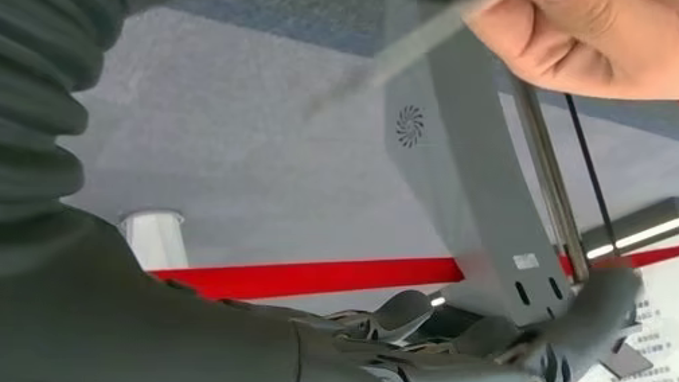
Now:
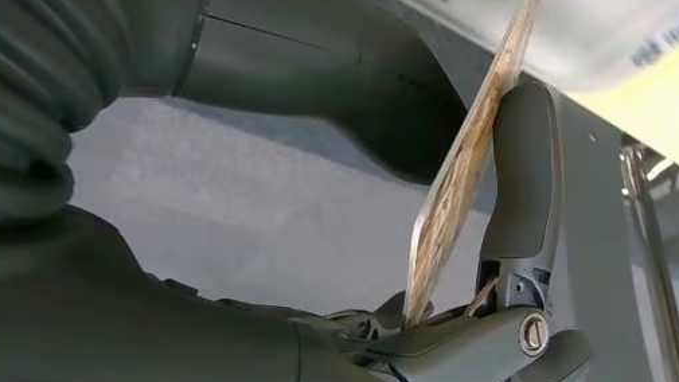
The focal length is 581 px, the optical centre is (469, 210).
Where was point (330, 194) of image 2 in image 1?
[182, 52]
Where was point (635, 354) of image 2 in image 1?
[503, 151]
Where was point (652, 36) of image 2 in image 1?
out of view
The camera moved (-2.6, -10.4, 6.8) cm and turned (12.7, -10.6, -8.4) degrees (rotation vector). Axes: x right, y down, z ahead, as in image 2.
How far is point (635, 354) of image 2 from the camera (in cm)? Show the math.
Same point in image 1: (503, 151)
Lens distortion: small
Corrected for the turn = (503, 151) rotated by (-12.7, 10.6, 8.4) degrees = (613, 294)
Parallax in y = 294 - 354 = -60 px
Pixels from centre = 294 - 210 = 84 px
Depth = (focal length × move down - pixels from centre × move ahead) / parallax = (581 × (-10.4) - 84 × 6.8) / (-60) = (-6042.4 - 571.2) / (-60) = -6613.6 / (-60) = 110.2 cm
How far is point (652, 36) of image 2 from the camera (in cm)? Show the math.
Same point in image 1: out of view, so can't triangulate
Depth ≈ 17.4 cm
